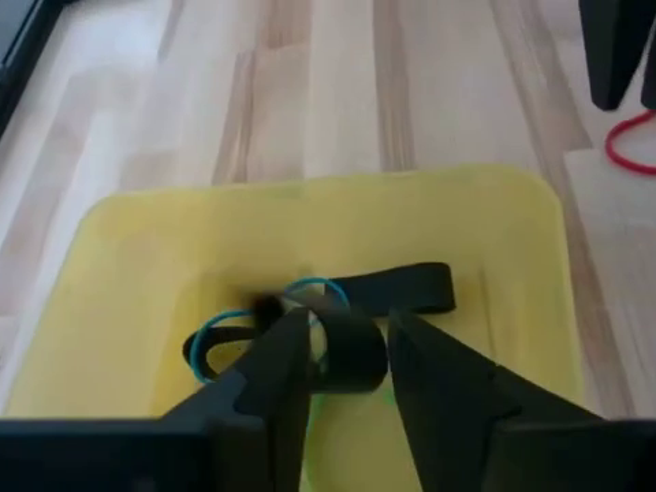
From the viewpoint of this photo, point (238, 253) is 0.213 m away.
The estimated depth of point (651, 104) from the camera is 0.140 m.
The depth at point (458, 140) is 0.234 m.
